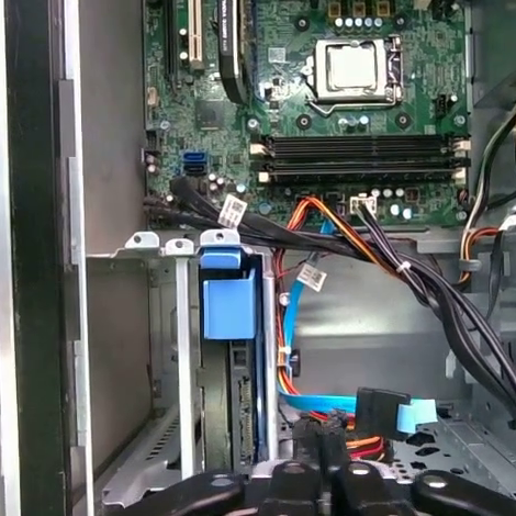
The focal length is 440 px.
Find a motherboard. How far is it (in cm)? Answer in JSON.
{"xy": [281, 101], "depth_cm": 32.7}
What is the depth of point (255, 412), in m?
0.200
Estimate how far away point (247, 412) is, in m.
0.197
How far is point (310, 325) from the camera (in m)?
0.348
